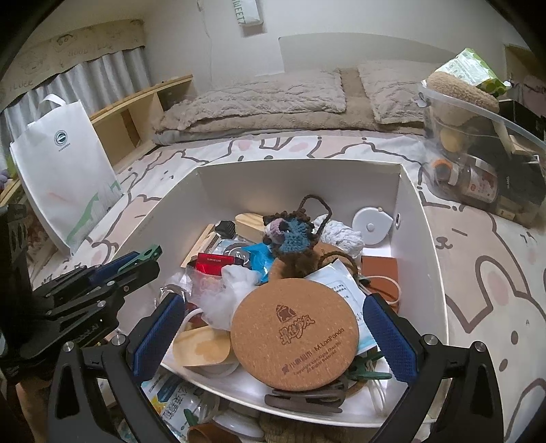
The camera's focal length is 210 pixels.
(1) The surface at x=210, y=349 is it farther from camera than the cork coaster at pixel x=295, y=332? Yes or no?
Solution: yes
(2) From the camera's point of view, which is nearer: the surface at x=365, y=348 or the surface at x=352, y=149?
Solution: surface at x=365, y=348
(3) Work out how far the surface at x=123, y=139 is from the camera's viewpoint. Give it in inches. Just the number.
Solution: 33.1
